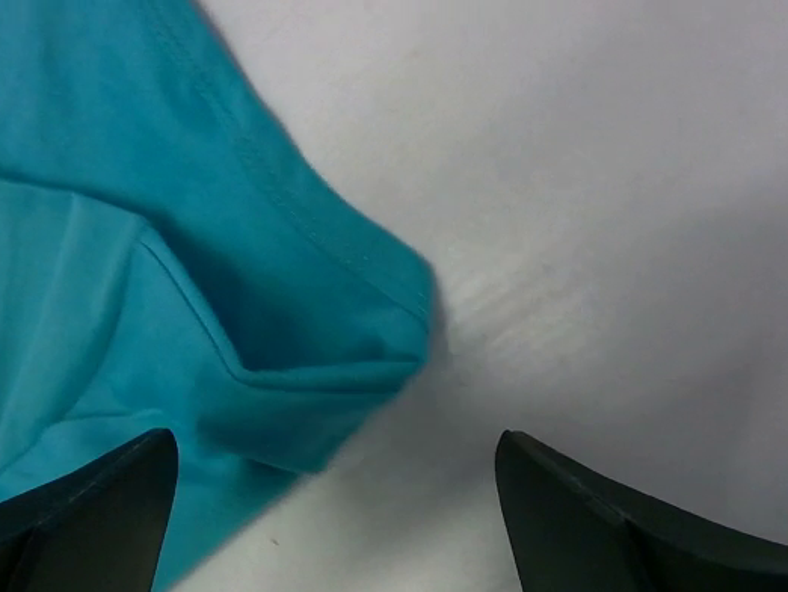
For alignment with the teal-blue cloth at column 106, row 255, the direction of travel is left.
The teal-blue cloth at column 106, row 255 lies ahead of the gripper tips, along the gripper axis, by seven centimetres.
